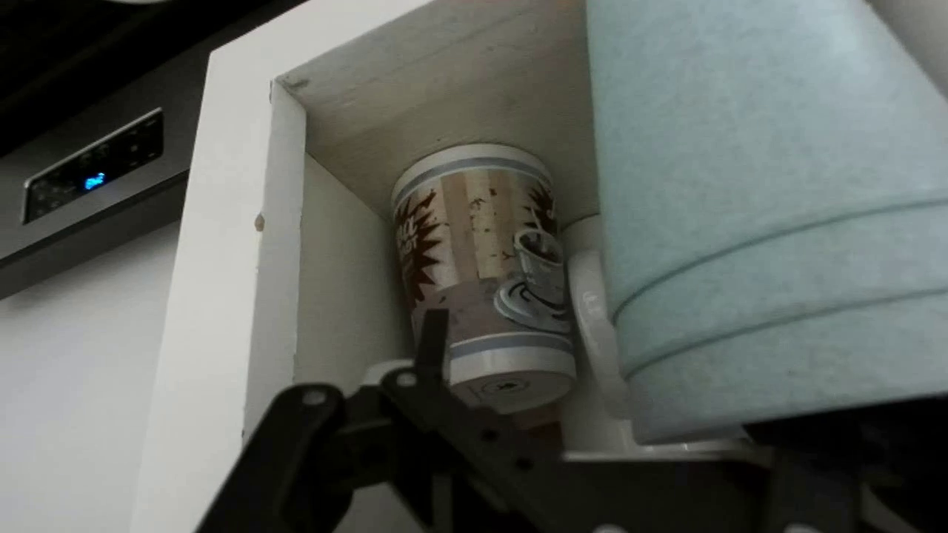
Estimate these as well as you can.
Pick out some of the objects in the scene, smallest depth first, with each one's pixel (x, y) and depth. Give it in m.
1. white wooden shelf: [286, 272], 0.189 m
2. brown striped coffee mug: [476, 228], 0.247 m
3. black range hood: [100, 100], 0.743 m

